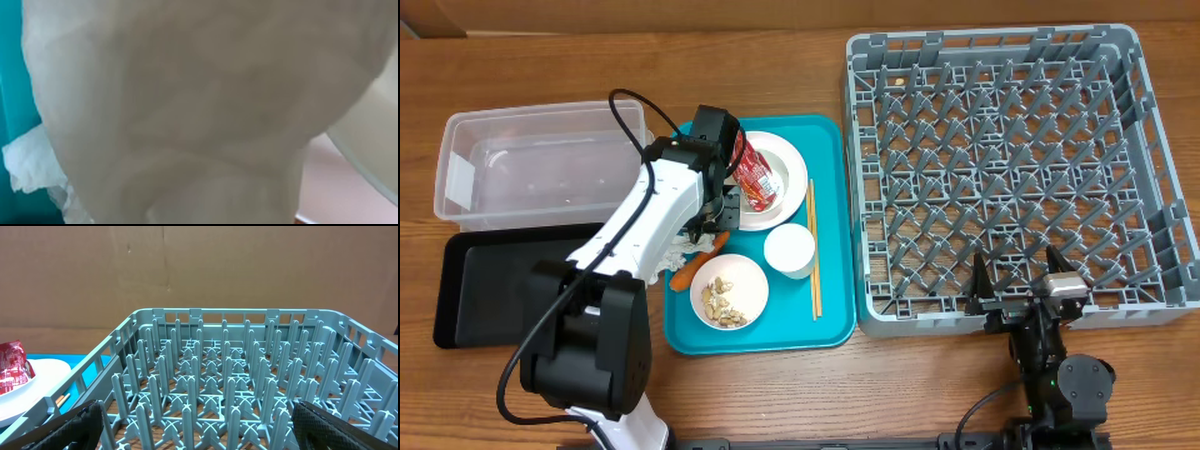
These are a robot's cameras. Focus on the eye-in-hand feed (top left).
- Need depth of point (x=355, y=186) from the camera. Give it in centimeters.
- 11.9 centimeters
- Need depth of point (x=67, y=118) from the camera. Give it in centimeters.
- 12.4 centimeters
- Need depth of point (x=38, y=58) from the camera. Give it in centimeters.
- 12.5 centimeters
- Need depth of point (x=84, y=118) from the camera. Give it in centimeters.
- 12.2 centimeters
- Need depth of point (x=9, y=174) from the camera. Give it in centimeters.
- 14.7 centimeters
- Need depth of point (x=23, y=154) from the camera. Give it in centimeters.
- 13.8 centimeters
